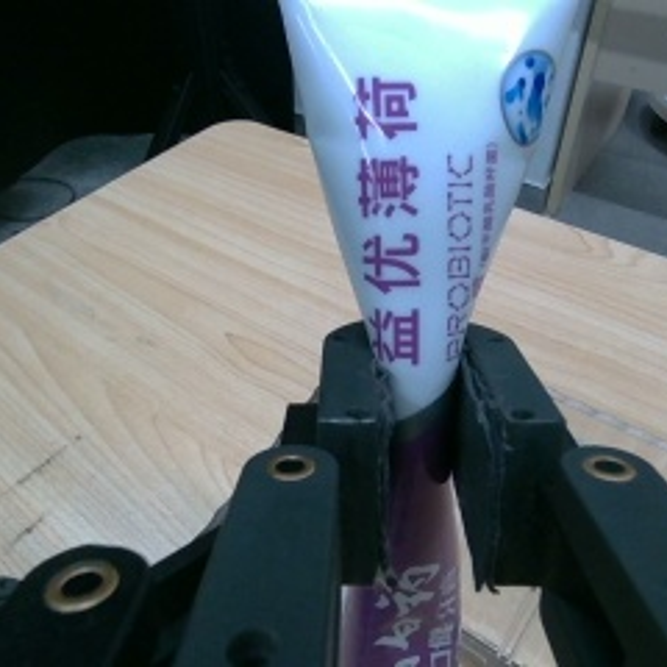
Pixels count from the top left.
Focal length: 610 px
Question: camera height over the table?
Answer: approximately 8.3 inches

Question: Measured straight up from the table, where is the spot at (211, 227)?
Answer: approximately 0.0 inches

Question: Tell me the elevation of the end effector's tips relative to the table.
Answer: approximately 5.0 inches

